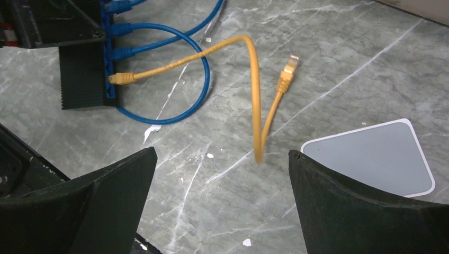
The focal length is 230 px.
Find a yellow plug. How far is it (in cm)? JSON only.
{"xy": [287, 73], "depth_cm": 25.3}
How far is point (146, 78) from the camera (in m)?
0.298
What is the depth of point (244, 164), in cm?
26.3
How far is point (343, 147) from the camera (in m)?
0.220
